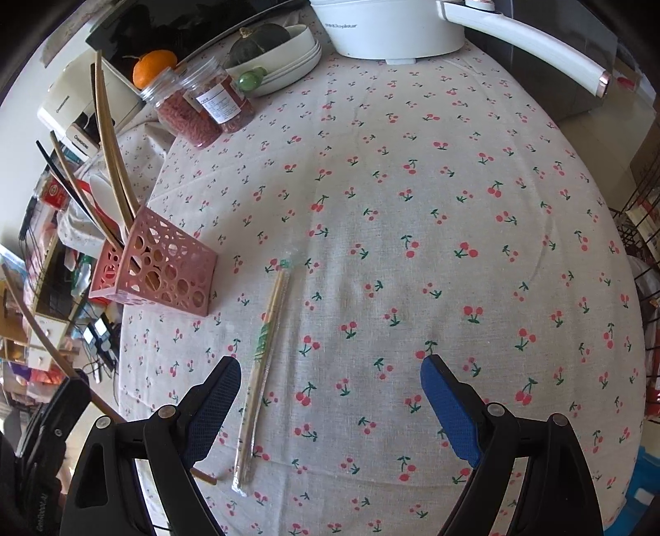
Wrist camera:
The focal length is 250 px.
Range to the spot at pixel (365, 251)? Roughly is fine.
~18 cm

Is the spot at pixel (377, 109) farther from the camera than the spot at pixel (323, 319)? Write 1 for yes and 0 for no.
1

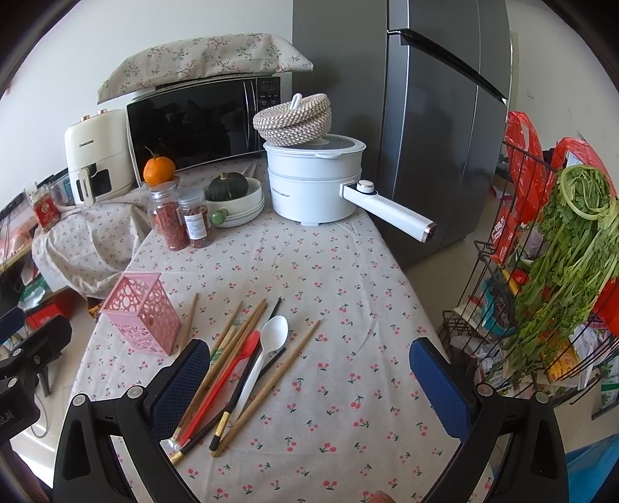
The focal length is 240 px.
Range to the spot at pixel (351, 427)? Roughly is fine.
~22 cm

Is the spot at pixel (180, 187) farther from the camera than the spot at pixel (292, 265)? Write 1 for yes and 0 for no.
1

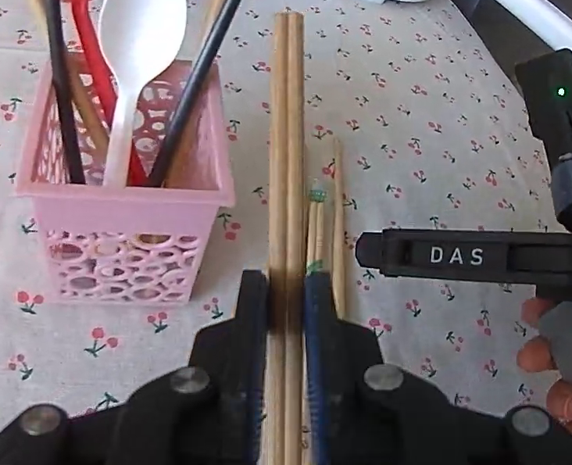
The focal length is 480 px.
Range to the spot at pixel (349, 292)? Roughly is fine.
~28 cm

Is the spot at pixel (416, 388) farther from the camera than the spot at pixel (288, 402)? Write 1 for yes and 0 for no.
0

